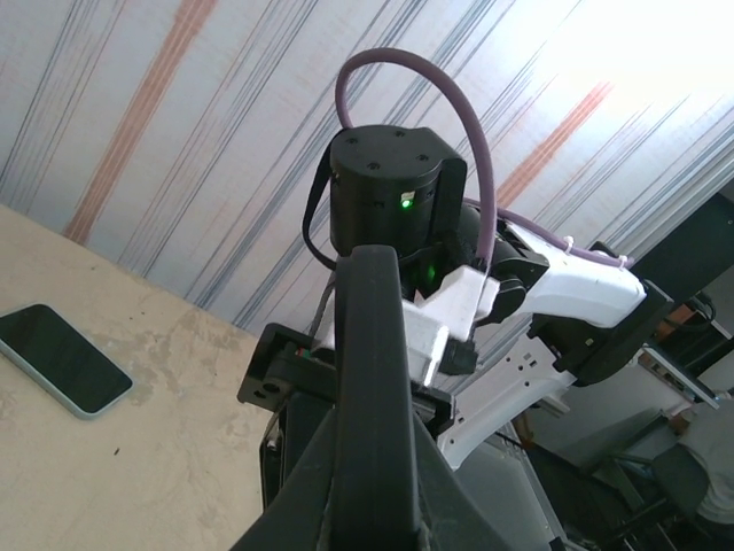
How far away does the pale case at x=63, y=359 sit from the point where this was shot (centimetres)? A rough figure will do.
48

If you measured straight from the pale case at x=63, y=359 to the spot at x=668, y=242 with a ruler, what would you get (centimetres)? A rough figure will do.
94

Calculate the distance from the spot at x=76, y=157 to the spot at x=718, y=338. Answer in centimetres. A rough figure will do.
357

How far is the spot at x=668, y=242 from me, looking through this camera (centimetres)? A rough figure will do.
79

